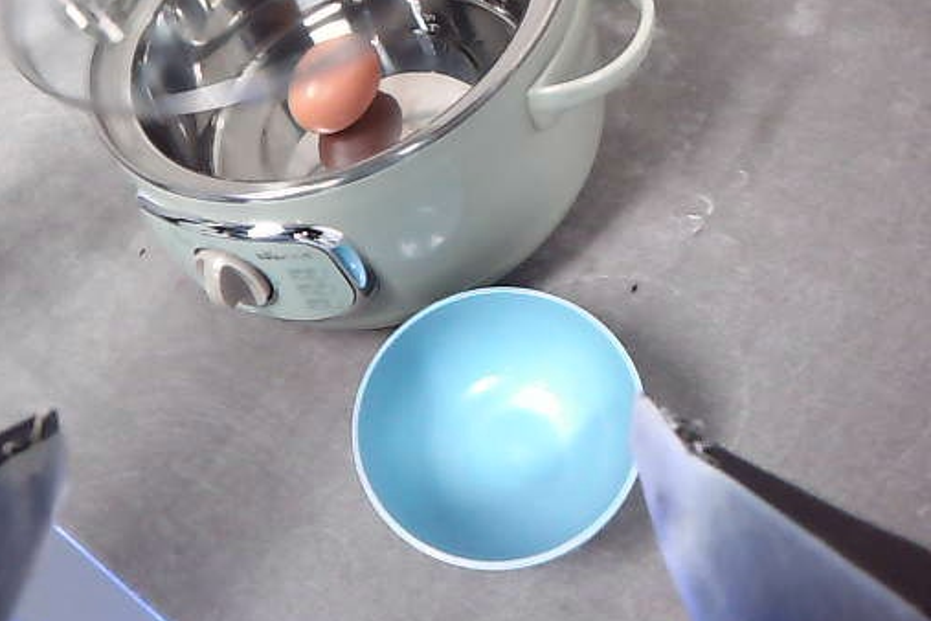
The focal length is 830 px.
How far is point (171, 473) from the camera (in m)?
0.441
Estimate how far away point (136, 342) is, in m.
0.496
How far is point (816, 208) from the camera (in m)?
0.402
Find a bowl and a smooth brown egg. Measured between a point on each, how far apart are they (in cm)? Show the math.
Bowl: pixel (496, 399), depth ≈ 39.1 cm
Smooth brown egg: pixel (373, 133), depth ≈ 44.0 cm
Offset in the image plane ≈ 14.6 cm
Depth offset = 44.0 - 39.1 = 4.9 cm
Distance = √(offset in the image plane² + depth offset²) = √(14.6² + 4.9²) = 15.4 cm
